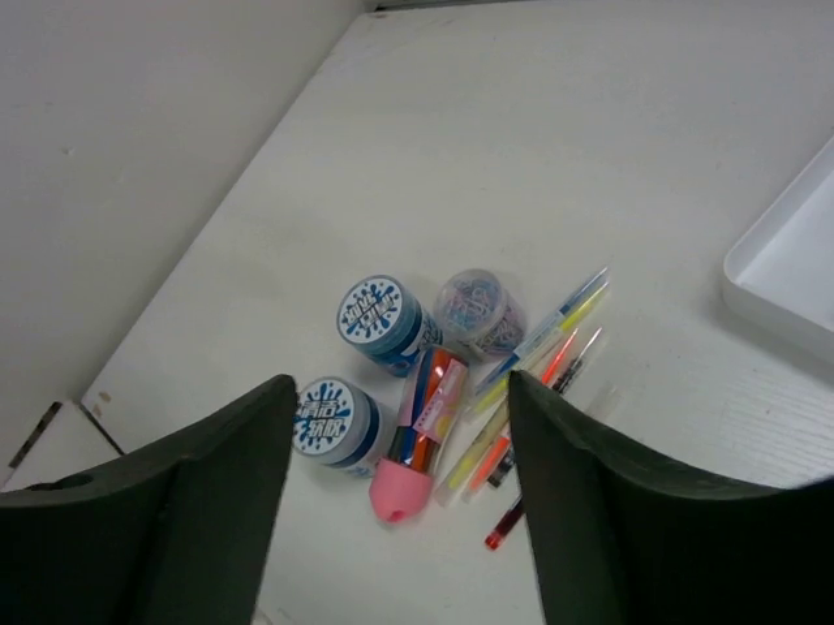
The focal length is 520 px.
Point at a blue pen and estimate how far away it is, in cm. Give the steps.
Position in the image: (534, 339)
Endpoints: (473, 398), (607, 268)
Apparent span = sqrt((607 - 473)^2 + (398 - 268)^2) = 187 px
Actual span: about 14.6 cm
Distance = focal length * actual span / apparent span = 520 * 14.6 / 187 = 40.6 cm
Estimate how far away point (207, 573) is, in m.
0.087
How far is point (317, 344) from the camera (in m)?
0.510
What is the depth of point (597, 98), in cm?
49.2
